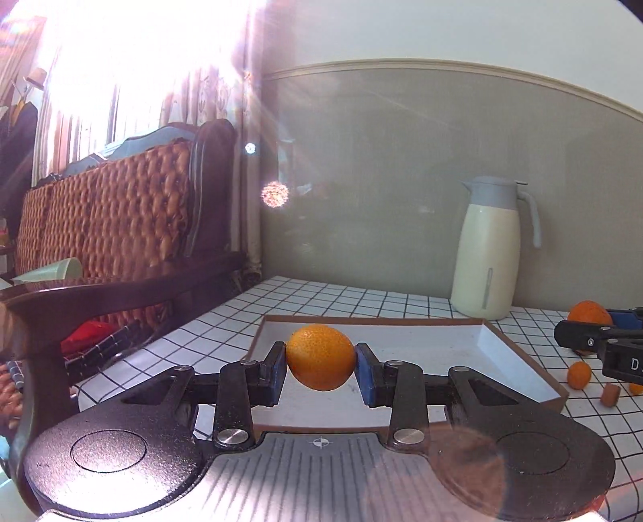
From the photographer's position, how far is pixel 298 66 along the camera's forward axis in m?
0.659

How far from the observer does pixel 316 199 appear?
0.733m

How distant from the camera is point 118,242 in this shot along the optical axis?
0.684m

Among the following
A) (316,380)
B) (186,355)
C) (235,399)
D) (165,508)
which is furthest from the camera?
(186,355)

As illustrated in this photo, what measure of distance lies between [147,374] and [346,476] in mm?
359

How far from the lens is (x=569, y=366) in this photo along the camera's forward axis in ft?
1.100

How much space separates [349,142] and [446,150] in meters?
0.231

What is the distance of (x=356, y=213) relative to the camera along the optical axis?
708mm

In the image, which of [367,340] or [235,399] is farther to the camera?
[367,340]

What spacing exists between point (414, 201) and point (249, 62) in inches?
22.43

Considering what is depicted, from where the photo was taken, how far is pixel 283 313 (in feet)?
1.771

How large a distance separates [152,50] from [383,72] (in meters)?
1.168

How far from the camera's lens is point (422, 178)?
636 millimetres

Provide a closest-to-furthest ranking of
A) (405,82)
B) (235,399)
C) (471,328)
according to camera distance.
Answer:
(235,399) → (471,328) → (405,82)

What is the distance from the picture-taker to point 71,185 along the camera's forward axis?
2.731ft

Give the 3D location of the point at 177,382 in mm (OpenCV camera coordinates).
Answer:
(-45, 33, 82)

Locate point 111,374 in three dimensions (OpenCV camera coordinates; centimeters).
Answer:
(-26.7, 12.3, 30.1)

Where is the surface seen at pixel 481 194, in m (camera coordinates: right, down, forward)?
(0.302, -0.156, 0.495)

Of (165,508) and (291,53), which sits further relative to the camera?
(291,53)

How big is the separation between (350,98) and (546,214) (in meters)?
0.547

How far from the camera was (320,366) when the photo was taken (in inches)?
4.89

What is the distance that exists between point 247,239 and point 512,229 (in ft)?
2.041

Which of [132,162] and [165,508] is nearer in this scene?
[165,508]
